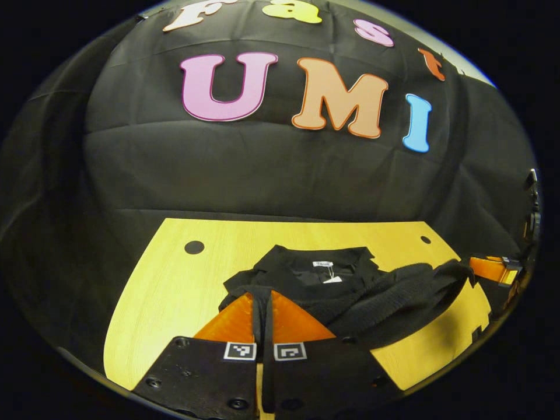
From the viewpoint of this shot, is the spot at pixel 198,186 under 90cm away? yes
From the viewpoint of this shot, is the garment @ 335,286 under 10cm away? no
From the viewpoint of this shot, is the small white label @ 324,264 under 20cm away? no
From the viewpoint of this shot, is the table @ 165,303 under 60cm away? yes
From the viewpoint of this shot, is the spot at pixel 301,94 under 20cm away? no
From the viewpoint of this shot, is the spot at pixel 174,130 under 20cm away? no
